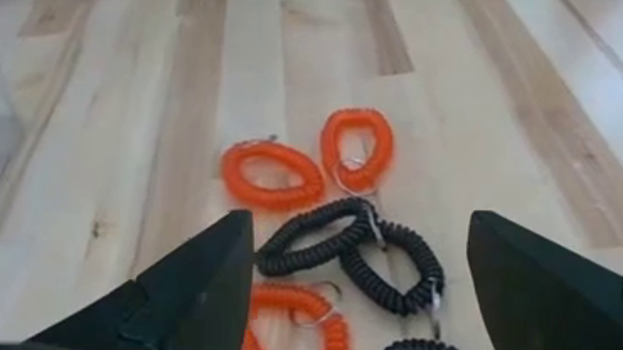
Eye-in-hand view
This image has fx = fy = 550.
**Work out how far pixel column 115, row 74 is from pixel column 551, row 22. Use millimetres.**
Looks like 327 millimetres.

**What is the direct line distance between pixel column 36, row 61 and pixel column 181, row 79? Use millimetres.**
Roughly 128 millimetres in a straight line.

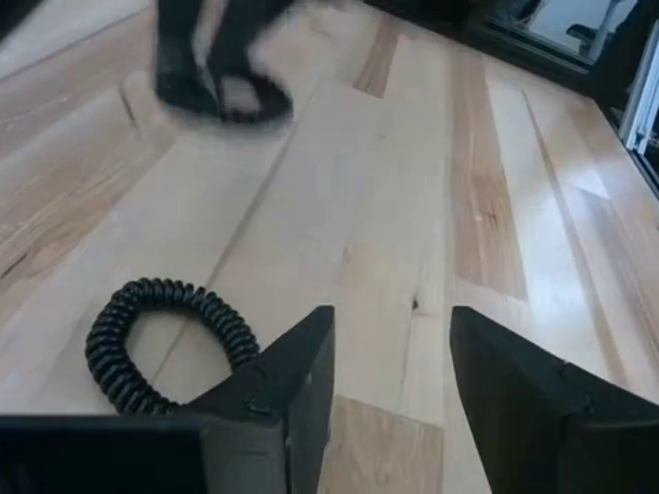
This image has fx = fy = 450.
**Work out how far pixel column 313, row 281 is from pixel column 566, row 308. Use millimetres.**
Looks like 129 millimetres.

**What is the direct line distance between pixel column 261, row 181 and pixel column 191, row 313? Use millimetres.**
Roughly 82 millimetres in a straight line.

